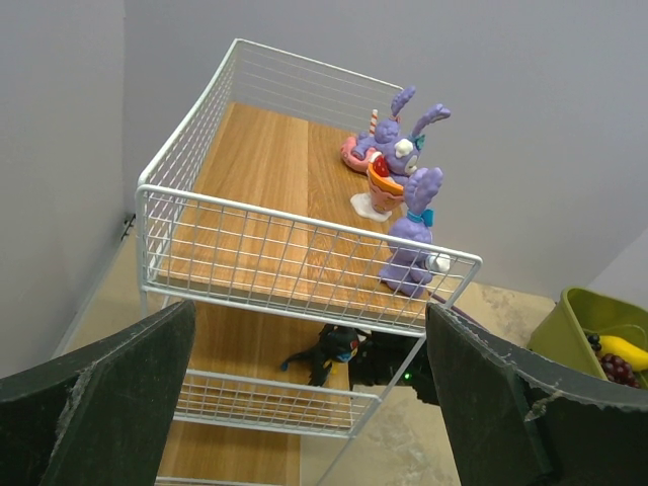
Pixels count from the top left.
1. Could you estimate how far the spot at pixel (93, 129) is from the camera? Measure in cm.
I'd say 60.8 centimetres.
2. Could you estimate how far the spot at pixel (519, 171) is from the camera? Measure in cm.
I'd say 83.4 centimetres.
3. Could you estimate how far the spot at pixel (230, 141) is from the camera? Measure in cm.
I'd say 38.5 centimetres.
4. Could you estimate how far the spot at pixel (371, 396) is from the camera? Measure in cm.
I'd say 34.2 centimetres.
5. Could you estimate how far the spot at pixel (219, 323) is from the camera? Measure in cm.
I'd say 42.1 centimetres.
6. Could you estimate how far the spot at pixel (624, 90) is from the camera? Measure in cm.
I'd say 72.6 centimetres.
